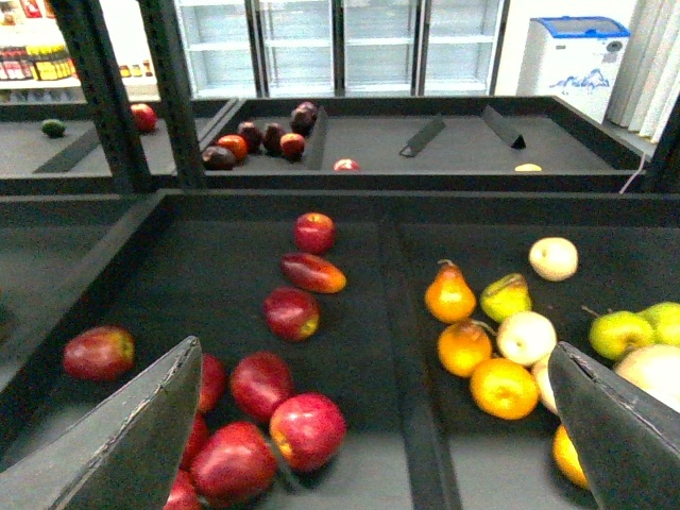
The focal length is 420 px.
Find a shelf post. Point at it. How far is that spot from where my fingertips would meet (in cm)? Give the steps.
Where the fingertips would meet: pixel (373, 355), depth ≈ 10.0 cm
Shelf post: pixel (81, 23), depth ≈ 77.4 cm
Forward = object depth - fingertip depth = 77.4 - 10.0 = 67.4 cm
Right of the fingertips ≈ -48.6 cm
Down from the fingertips ≈ -45.9 cm
Distance = sqrt(forward^2 + right^2 + down^2) = sqrt(67.4^2 + (-48.6)^2 + (-45.9)^2) = 94.9 cm
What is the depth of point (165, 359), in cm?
8.7
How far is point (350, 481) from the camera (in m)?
0.473
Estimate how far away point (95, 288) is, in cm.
70.5
